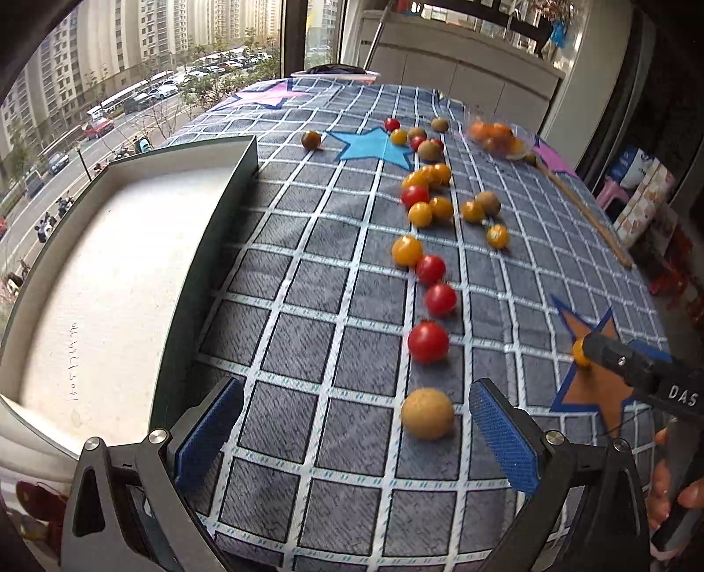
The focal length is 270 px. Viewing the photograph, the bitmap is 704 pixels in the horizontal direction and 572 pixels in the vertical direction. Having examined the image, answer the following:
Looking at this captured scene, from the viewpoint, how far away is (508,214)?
9.60 inches

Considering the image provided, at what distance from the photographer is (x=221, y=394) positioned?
89mm

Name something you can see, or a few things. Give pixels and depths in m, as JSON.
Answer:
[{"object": "tan round fruit", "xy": [427, 413], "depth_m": 0.113}, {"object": "red tomato", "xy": [429, 341], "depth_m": 0.136}, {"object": "checked tablecloth", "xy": [307, 334], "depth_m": 0.151}]

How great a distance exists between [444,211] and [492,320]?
0.311 feet

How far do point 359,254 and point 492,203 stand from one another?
0.14 m

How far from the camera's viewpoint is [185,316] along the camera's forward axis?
12.0 cm

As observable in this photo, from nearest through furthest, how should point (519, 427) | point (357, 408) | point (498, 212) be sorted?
point (519, 427), point (357, 408), point (498, 212)

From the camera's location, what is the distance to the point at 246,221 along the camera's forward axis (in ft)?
0.65

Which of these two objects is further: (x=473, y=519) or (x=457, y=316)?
(x=457, y=316)

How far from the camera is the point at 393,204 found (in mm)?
225

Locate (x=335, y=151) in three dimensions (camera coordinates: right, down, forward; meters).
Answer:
(-0.021, -0.169, 0.274)

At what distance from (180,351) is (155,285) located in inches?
2.84

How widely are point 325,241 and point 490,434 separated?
159 millimetres

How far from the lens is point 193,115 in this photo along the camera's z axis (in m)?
2.42

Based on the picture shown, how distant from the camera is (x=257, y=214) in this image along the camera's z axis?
0.663 ft

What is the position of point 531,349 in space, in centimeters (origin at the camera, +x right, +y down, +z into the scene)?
(12.2, 3.3, 15.7)

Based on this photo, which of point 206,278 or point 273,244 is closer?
point 206,278

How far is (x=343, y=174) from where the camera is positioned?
245 millimetres
